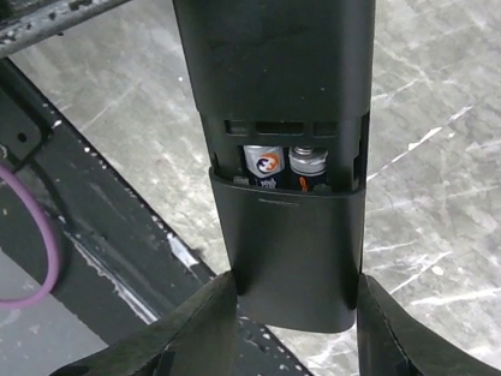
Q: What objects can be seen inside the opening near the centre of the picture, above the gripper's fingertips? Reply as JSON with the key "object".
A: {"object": "batteries"}
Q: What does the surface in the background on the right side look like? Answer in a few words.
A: A grey, marbled surface
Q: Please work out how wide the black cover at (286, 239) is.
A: approximately 3.8 cm
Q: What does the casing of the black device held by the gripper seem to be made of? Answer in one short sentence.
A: It seems to be made of plastic.
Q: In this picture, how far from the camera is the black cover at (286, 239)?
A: approximately 12.6 cm
